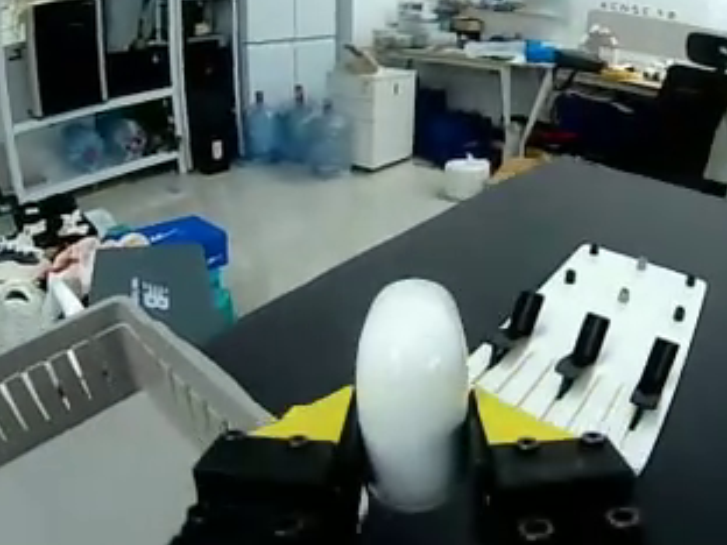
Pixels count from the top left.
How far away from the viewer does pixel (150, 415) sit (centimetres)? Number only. 33.7
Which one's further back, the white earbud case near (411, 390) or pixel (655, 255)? pixel (655, 255)
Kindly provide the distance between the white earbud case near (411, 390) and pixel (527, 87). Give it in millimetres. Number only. 3382
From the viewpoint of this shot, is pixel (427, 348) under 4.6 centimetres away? nope
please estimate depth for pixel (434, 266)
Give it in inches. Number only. 20.7
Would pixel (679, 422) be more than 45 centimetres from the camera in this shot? nope
